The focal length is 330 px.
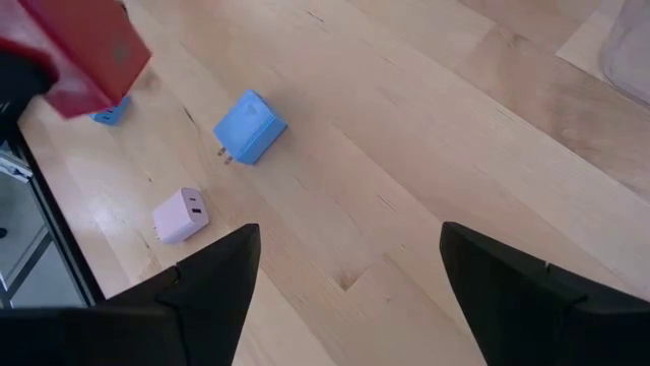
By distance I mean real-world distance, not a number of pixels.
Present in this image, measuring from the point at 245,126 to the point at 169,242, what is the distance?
5.51 inches

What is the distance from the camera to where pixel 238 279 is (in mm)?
86

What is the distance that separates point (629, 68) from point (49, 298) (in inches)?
24.61

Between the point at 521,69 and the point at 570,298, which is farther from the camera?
the point at 521,69

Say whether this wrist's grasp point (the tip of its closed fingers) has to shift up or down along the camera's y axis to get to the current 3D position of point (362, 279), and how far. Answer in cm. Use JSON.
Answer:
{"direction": "down", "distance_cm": 5.8}

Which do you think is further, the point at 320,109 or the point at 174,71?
the point at 174,71

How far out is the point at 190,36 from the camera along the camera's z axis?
378mm

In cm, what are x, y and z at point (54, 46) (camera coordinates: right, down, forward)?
(-9.4, -4.7, 11.4)

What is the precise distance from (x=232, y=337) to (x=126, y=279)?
0.35m

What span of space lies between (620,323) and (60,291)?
1.753ft

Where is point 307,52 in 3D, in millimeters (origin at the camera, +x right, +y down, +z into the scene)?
(-15, -122, 310)

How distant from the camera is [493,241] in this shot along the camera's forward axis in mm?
90

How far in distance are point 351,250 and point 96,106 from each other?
0.647 feet

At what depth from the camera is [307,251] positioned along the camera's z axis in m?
0.28

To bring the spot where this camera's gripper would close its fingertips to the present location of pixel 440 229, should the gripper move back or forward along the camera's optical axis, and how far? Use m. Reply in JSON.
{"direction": "forward", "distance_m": 0.133}

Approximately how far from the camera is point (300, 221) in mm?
290

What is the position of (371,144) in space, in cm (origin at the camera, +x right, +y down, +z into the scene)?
(4.0, -3.1, 27.3)

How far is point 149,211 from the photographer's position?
368 mm

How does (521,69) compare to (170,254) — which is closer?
(521,69)

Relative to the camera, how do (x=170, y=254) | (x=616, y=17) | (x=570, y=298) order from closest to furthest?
(x=570, y=298) < (x=616, y=17) < (x=170, y=254)

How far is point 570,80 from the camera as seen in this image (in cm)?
22.1

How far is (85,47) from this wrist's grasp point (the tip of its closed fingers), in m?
0.12

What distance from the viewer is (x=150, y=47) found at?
1.328 feet

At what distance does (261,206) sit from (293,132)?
7.5 centimetres

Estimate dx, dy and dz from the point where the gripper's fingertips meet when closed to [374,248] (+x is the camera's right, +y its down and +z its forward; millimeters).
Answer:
(30, 34, 151)

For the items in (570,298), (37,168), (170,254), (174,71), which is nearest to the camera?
(570,298)

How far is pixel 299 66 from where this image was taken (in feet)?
1.02
